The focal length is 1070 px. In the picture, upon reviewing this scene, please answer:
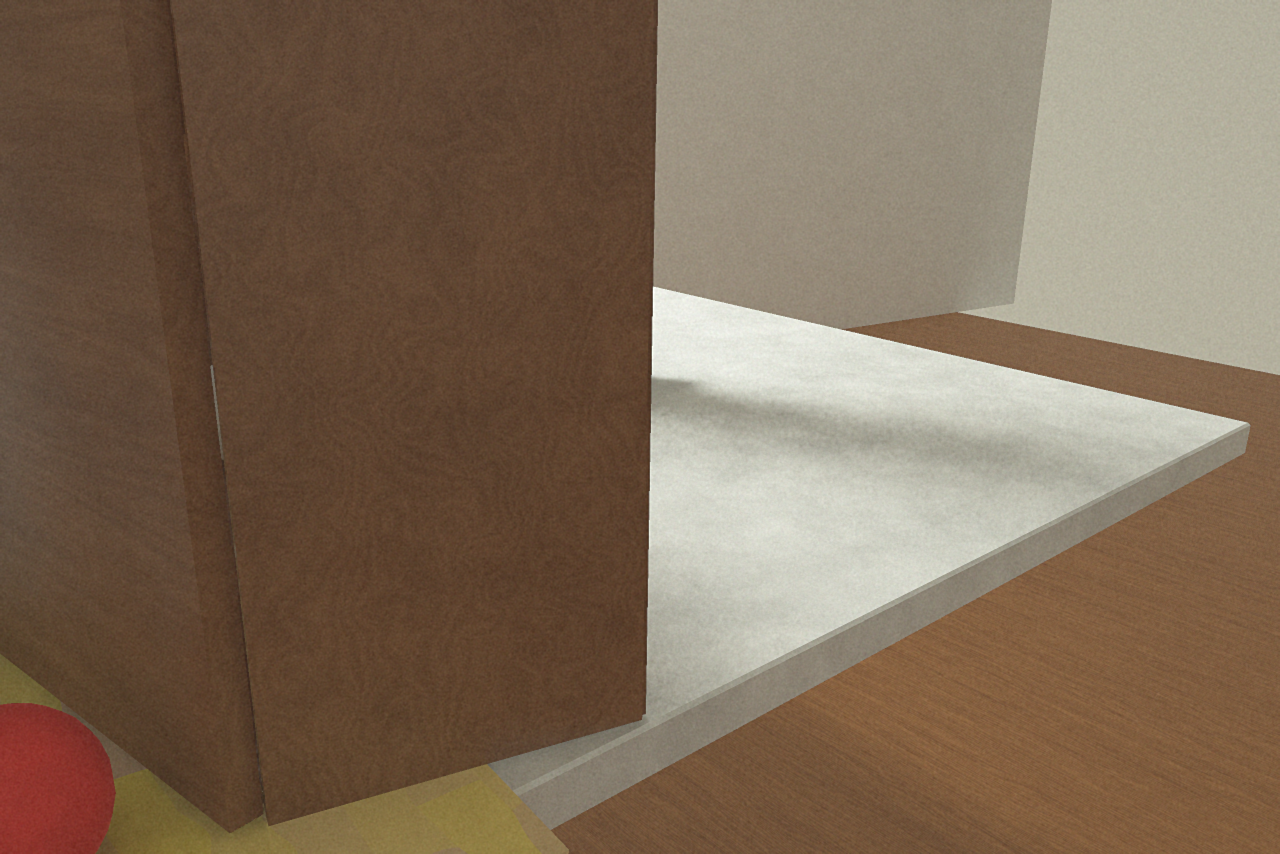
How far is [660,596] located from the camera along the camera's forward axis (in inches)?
22.96

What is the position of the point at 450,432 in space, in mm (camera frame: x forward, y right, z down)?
(388, -69, 2)

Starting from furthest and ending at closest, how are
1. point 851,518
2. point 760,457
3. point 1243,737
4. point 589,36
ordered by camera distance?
point 1243,737
point 760,457
point 851,518
point 589,36

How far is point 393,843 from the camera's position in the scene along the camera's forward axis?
0.393 m

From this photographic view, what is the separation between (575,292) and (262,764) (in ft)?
0.683

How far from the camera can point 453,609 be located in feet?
1.346

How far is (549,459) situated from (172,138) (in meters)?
0.170

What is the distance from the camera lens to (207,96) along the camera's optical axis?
1.052 feet

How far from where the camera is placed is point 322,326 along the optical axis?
1.169ft

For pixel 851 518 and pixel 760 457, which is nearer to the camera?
pixel 851 518

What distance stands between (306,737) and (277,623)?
0.049 metres

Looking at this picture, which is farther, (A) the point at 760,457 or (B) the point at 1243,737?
(B) the point at 1243,737

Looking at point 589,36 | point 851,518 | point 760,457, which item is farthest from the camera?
point 760,457

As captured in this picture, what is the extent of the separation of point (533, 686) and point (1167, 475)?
570 mm

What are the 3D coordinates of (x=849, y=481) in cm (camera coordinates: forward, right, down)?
(75.1, 14.7, 3.8)

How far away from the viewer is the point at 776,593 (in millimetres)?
588

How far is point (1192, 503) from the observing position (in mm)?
2954

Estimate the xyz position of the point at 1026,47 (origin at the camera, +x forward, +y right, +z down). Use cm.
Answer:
(504.4, 182.6, -179.3)

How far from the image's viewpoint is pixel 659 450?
2.648 ft

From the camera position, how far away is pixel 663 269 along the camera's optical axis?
4287 mm

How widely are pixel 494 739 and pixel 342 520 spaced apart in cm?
12.0

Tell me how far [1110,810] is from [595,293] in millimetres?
1663

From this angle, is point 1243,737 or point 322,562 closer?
point 322,562
